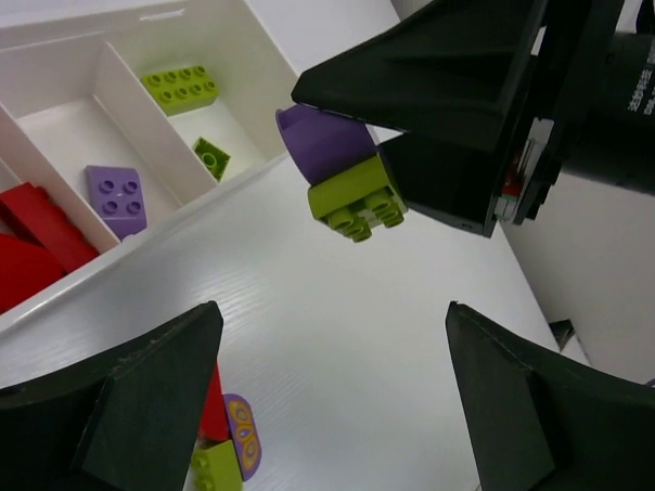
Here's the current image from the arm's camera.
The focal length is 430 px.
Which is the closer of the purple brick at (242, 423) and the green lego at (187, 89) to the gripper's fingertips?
the purple brick
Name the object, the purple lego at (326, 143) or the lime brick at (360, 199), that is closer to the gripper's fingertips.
the lime brick
